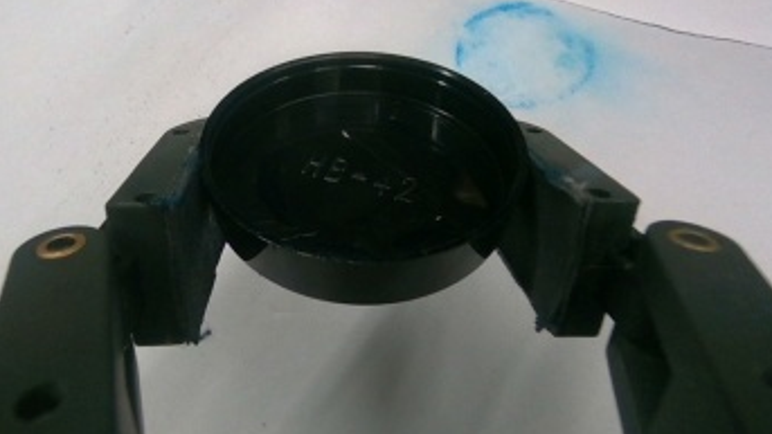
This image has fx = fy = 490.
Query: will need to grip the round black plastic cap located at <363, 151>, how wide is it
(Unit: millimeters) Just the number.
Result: 59
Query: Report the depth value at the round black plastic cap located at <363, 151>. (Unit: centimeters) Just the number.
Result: 10.7
